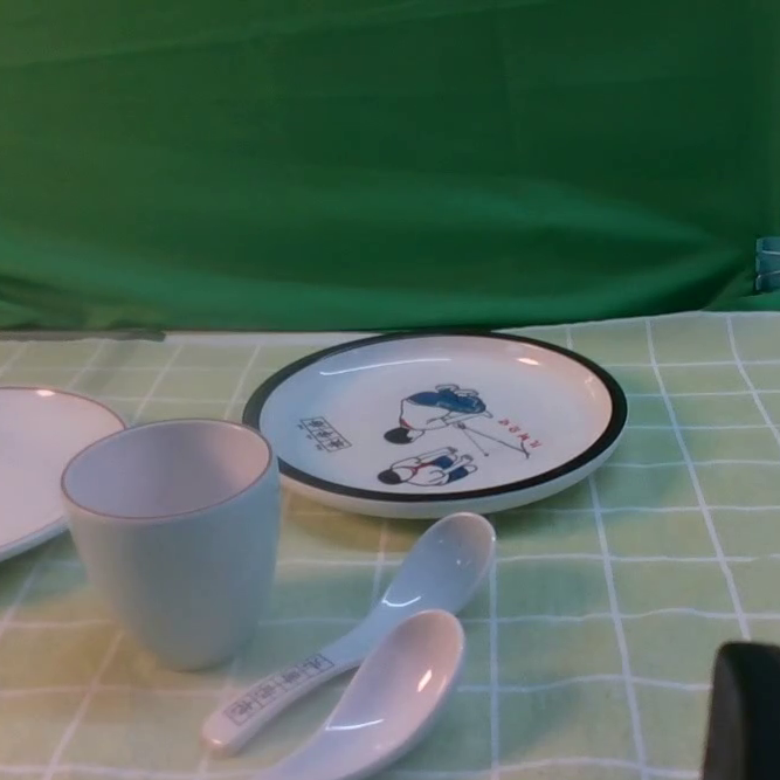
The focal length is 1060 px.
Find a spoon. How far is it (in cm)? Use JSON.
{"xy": [450, 557], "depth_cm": 41.8}
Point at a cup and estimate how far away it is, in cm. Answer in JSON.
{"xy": [170, 487], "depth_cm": 40.4}
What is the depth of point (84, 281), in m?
0.673
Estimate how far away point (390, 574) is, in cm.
44.2
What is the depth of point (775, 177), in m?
0.639
